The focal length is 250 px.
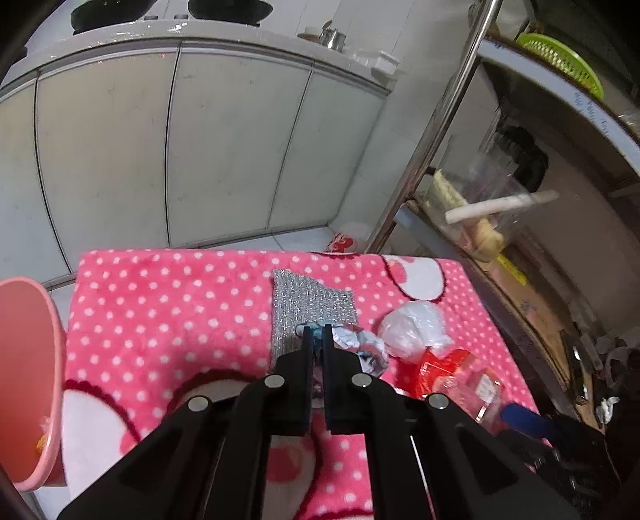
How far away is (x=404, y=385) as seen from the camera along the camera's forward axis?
0.20 metres

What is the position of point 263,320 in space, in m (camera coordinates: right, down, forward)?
(-0.047, 0.041, 0.205)

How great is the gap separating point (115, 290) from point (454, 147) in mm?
516

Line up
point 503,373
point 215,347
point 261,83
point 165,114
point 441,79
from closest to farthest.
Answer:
1. point 215,347
2. point 503,373
3. point 165,114
4. point 261,83
5. point 441,79

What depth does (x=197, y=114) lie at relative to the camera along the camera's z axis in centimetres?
49.0

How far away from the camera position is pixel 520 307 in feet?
1.03

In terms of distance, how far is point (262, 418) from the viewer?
0.204 ft

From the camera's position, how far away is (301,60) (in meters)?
0.52

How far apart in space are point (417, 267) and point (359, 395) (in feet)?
0.93

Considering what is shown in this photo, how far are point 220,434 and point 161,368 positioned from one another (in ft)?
0.38

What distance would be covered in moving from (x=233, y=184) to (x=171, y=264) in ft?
2.02

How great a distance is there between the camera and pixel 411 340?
0.20 meters

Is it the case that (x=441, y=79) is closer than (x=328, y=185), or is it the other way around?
(x=441, y=79)

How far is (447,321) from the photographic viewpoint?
0.28m

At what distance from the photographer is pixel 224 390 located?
0.15 m

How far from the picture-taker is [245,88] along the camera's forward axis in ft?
1.67

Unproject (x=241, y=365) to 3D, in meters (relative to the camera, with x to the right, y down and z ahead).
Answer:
(-0.058, 0.071, 0.171)

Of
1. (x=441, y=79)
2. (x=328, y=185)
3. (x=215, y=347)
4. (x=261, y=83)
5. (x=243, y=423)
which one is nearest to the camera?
(x=243, y=423)

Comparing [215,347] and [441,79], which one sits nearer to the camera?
[215,347]

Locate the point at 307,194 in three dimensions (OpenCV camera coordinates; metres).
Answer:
(-0.046, -0.311, 0.964)

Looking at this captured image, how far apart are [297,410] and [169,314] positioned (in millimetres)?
157

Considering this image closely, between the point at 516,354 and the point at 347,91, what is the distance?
2.909 feet

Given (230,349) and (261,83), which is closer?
(230,349)
